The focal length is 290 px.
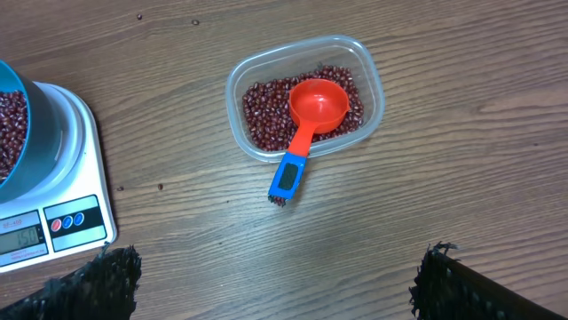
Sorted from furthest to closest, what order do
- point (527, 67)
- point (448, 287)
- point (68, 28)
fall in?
point (68, 28), point (527, 67), point (448, 287)

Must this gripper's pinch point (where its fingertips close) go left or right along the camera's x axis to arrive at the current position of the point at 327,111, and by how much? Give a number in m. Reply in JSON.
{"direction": "right", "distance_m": 0.052}

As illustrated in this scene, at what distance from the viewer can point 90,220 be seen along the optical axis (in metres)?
0.344

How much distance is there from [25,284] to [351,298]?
1.308ft

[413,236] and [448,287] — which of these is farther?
[413,236]

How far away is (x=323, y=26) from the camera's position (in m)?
0.386

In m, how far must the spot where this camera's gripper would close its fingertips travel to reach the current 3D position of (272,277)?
0.271

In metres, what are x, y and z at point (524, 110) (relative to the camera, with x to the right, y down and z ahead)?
(0.305, -0.060, 0.358)

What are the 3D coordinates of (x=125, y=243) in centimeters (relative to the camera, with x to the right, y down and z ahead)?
(-19.4, 10.5, 35.6)

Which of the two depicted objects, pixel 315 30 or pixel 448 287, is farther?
pixel 315 30

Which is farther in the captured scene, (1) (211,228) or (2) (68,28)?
(2) (68,28)

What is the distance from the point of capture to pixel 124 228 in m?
0.359

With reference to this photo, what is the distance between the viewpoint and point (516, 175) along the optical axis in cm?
34.7

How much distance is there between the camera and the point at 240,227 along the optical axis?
0.353 metres

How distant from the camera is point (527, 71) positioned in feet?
1.199

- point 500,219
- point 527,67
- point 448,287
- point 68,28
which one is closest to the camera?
point 448,287

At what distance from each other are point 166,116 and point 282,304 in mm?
276

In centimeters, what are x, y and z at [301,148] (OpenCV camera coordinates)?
(1.9, -1.0, 28.3)

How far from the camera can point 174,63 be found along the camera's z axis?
388mm

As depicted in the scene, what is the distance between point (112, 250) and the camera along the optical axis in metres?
0.355

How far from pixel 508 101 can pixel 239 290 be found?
16.08 inches

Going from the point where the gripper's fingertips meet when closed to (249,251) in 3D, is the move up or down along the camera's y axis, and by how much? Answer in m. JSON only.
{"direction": "down", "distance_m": 0.077}

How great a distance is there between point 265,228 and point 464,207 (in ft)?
0.791

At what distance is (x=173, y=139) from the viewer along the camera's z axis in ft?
1.222

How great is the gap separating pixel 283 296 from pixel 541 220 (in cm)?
31.9

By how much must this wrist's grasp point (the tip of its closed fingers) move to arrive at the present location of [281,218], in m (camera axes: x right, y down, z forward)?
(0.000, 0.038, 0.258)

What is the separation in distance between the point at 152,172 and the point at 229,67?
0.169 meters
